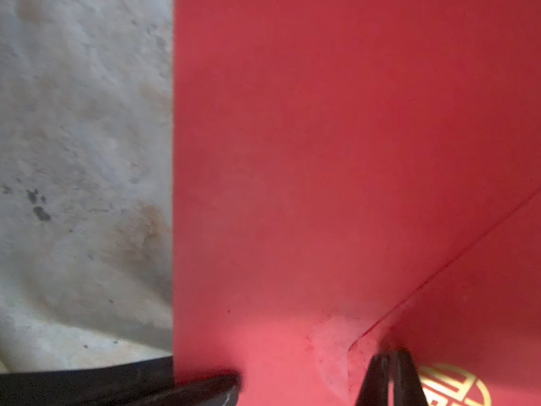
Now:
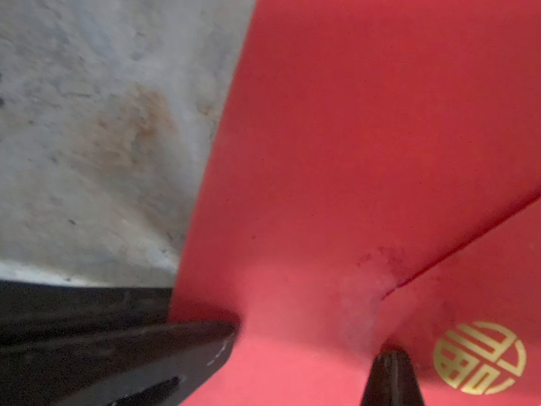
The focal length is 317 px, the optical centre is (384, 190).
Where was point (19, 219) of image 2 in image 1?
[75, 299]
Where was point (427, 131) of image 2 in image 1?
[369, 232]
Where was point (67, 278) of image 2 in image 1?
[115, 341]
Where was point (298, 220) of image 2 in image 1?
[276, 303]
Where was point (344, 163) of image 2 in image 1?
[304, 259]
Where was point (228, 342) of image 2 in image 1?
[232, 393]
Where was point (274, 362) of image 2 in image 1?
out of view
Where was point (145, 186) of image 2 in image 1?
[157, 275]
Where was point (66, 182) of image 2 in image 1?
[102, 272]
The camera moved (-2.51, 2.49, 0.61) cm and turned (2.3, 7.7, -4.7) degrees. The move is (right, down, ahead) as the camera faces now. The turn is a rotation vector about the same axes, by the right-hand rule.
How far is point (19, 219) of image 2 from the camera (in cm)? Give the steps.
In image 1: (75, 299)
Lens distortion: small, but non-square pixels can throw off triangulation
Depth by eye: about 9.7 cm
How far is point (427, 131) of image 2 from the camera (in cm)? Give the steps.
In image 1: (369, 232)
Lens distortion: small
Corrected for the turn = (369, 232) rotated by (-2.3, -7.7, 4.7) degrees = (322, 243)
Disparity in y = 243 - 131 = 112 px
Pixels from centre = 243 - 190 = 53 px
Depth = (focal length * move down - pixels from centre * move ahead) / disparity = (317 * 2.49 - 53 * 0.61) / 112 = (789.33 - 32.33) / 112 = 757 / 112 = 6.8 cm
